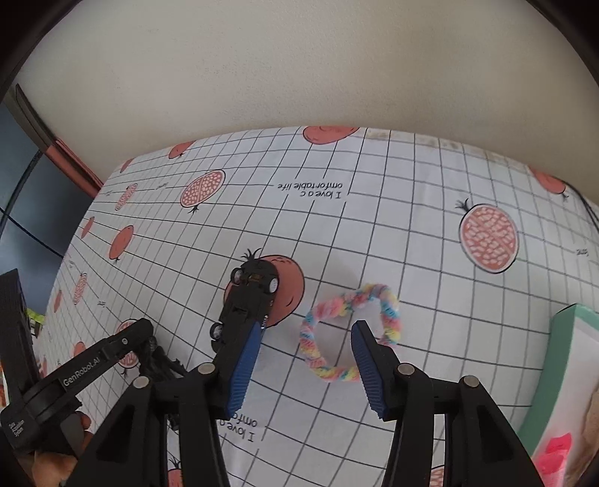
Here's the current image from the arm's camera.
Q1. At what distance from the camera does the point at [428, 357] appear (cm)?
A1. 14.2 cm.

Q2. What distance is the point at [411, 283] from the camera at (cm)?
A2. 17.6 cm.

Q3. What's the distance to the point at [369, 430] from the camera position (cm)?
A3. 12.9 cm.

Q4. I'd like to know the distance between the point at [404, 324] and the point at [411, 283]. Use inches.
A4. 1.4 in.

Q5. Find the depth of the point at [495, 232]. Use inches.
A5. 6.7 in.

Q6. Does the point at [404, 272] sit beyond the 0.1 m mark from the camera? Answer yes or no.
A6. Yes.

